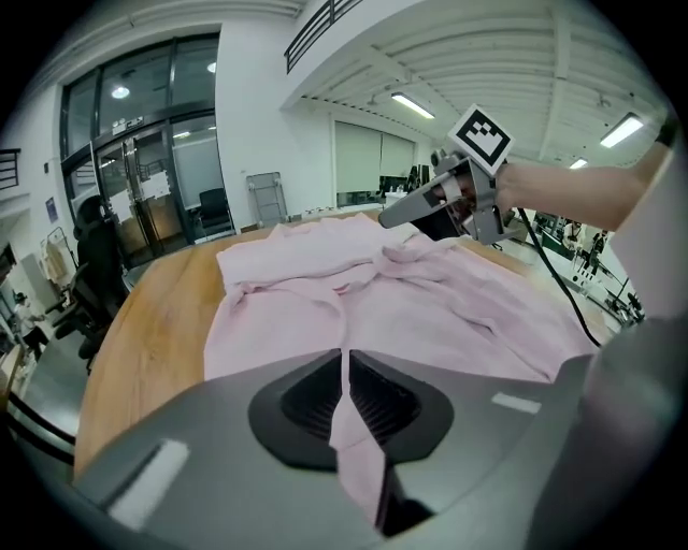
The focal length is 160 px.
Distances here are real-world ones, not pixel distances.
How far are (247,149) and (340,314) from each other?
3574 millimetres

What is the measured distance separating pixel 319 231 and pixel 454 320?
1.417 feet

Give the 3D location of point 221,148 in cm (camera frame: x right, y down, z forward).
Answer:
(-212.7, -219.4, 206.1)

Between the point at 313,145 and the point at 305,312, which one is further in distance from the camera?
the point at 313,145

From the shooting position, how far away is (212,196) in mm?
2432

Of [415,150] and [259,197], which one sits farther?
[415,150]

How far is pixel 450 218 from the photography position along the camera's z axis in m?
0.20

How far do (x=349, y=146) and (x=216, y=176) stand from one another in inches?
123.72

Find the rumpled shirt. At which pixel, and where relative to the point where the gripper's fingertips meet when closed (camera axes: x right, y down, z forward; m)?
[430,313], offset (0.116, 0.004, 0.097)

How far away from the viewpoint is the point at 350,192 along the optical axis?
4.21 m

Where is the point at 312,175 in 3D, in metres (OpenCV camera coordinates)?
(-0.650, -2.127, 3.238)

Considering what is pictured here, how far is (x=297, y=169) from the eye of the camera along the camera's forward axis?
2999 mm

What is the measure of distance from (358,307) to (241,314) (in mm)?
159

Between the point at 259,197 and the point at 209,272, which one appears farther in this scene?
the point at 259,197

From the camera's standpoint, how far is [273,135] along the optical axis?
2.42m

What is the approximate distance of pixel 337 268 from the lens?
0.28 meters

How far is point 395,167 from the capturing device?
459.7 centimetres

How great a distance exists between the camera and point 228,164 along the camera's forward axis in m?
2.26
